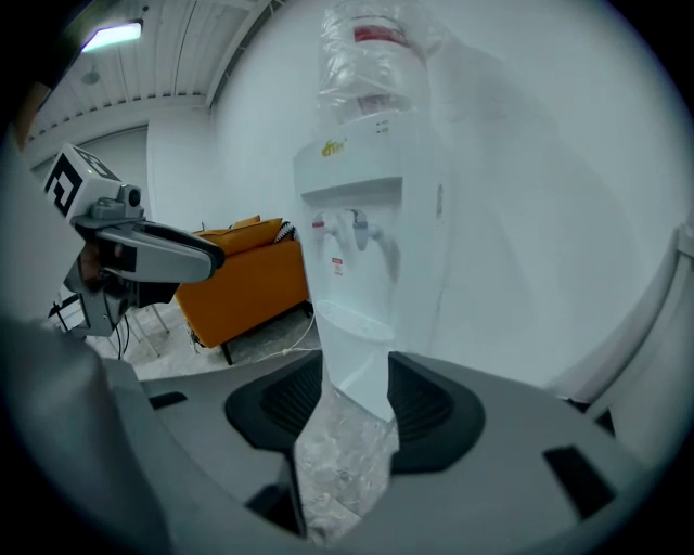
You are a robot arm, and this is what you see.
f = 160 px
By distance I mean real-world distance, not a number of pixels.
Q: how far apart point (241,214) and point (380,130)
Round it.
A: They're about 70 inches apart.
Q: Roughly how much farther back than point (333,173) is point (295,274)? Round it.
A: by 27 inches
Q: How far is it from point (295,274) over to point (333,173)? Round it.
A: The distance is about 31 inches.
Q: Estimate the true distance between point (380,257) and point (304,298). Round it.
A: About 33 inches.
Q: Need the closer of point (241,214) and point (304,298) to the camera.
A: Pretty sure it's point (304,298).
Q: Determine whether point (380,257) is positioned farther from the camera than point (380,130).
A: yes
